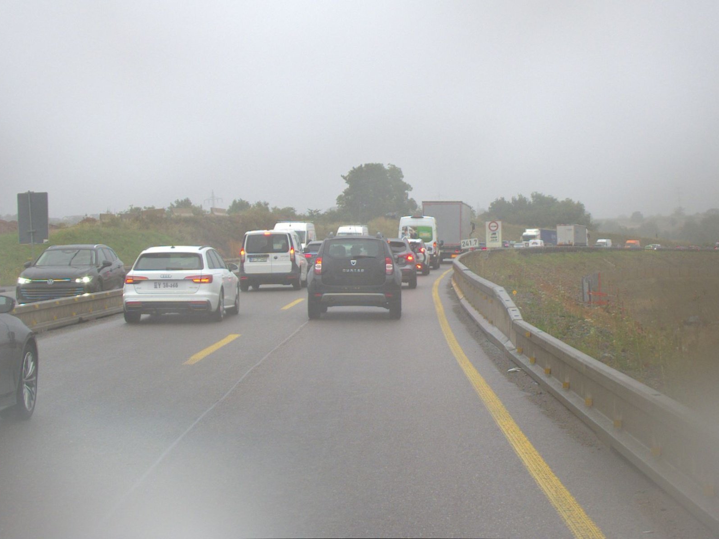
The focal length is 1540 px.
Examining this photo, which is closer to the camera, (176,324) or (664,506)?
(664,506)

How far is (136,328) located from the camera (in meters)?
27.1

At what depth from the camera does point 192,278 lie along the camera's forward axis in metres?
27.2

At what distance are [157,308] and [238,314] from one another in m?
1.43

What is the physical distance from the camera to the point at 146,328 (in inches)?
1068

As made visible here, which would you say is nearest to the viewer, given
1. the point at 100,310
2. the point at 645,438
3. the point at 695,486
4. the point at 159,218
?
the point at 695,486

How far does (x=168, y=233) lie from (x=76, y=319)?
2.21 metres

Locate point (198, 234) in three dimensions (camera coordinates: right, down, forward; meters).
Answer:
(-2.85, -0.62, 27.24)

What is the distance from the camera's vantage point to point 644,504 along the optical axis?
29.4 feet

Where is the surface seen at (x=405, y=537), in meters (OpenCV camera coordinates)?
(0.24, 1.39, 8.02)

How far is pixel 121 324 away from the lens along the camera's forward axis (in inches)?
1069

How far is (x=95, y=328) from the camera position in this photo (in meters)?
27.0

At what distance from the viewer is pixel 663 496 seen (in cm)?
813

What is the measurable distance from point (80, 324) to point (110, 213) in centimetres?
207

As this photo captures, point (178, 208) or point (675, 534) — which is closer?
point (675, 534)

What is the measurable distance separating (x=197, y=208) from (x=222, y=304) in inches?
68.5

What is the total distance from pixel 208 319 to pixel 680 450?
60.6 feet

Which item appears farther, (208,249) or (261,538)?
(208,249)

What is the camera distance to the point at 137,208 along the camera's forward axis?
27198 millimetres

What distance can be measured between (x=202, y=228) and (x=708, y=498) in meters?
20.0

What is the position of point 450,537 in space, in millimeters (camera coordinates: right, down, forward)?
(473, 1390, 8032)

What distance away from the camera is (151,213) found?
1069 inches

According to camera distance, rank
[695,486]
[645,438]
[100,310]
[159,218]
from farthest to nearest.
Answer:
[100,310], [159,218], [645,438], [695,486]
